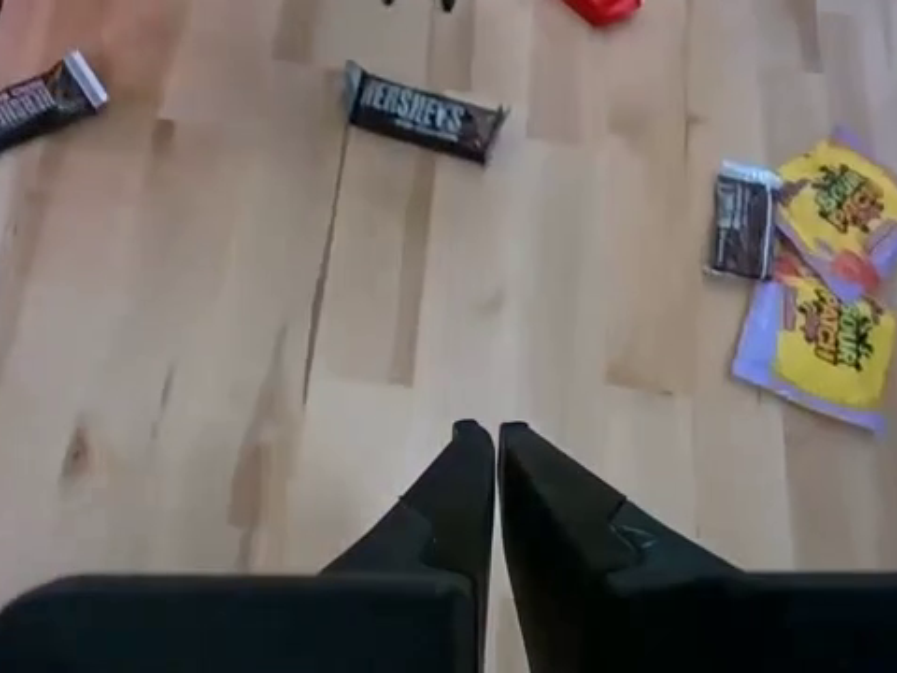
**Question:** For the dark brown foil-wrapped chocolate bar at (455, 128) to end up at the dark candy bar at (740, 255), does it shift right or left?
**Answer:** right

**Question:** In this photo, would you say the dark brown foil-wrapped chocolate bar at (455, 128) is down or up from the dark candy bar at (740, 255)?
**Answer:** up

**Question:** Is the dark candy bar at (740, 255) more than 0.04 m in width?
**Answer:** no

